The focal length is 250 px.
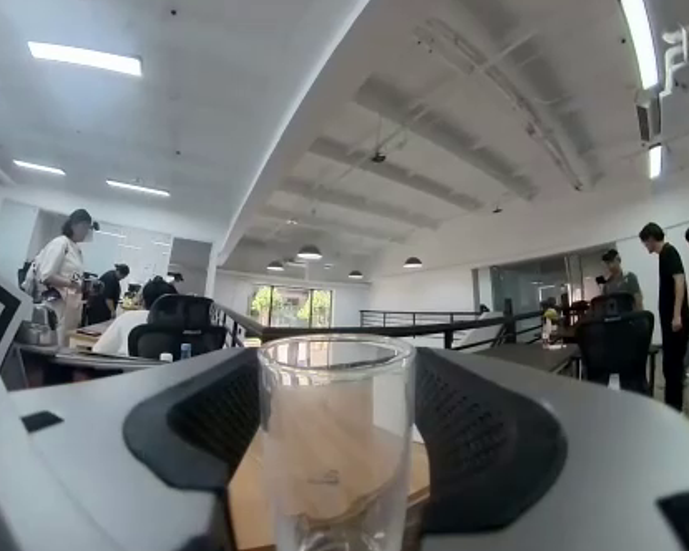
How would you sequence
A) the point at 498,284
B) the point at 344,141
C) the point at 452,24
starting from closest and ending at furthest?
1. the point at 452,24
2. the point at 344,141
3. the point at 498,284

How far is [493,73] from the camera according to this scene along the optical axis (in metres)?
1.80

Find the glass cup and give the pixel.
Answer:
(336,505)

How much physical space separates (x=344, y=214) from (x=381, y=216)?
951 millimetres

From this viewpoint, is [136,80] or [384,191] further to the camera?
[384,191]

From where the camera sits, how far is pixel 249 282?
649.6cm

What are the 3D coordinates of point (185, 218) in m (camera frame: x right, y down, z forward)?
(-3.471, -1.147, 4.831)

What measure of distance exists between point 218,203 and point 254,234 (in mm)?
1489

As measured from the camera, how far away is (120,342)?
0.99m

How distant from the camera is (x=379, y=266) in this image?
7.80 meters

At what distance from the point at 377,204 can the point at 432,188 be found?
1.47m

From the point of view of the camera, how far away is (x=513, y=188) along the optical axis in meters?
4.30

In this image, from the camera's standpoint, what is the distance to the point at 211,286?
16.919 feet

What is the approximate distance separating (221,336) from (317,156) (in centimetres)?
360.7

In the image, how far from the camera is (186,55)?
1.86 meters

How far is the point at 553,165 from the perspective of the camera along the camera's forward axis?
3.58 meters

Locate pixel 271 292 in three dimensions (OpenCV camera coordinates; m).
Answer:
(-1.966, 0.501, 6.744)
